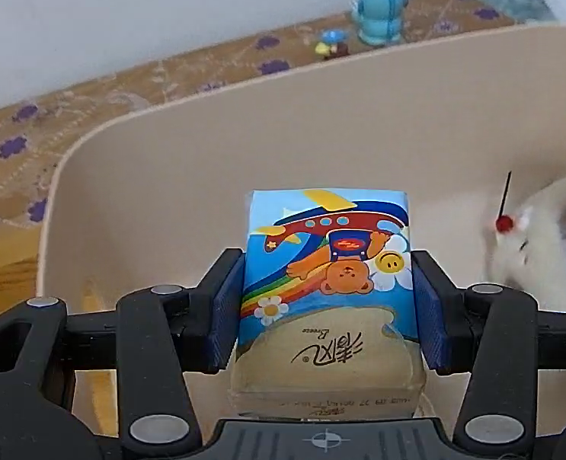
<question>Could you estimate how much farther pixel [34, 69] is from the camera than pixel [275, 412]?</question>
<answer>about 0.374 m</answer>
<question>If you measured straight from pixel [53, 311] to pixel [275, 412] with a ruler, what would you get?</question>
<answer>about 0.055 m</answer>
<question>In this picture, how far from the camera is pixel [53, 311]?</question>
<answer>about 0.096 m</answer>
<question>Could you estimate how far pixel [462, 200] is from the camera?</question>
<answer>about 0.334 m</answer>
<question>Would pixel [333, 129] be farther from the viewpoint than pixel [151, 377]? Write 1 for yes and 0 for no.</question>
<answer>1</answer>
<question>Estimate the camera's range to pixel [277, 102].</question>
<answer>about 0.265 m</answer>
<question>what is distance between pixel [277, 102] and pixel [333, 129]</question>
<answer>about 0.035 m</answer>
